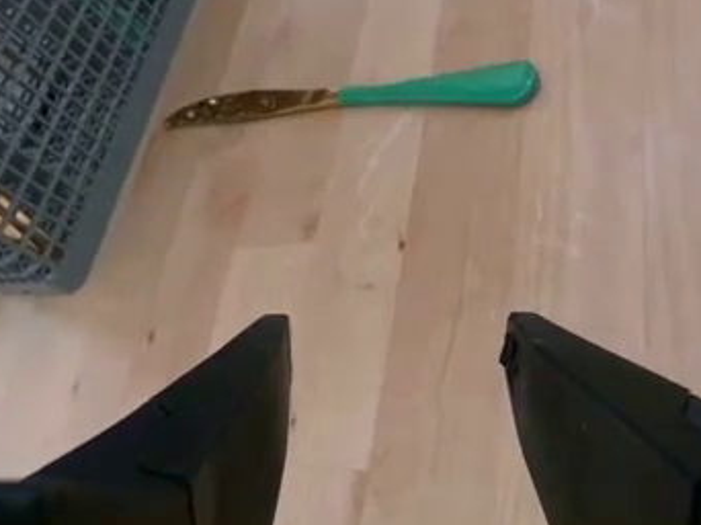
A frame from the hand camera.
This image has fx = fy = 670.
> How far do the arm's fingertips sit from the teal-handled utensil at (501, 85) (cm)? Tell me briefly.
The separation between the fingertips and the teal-handled utensil at (501, 85) measures 20.7 cm.
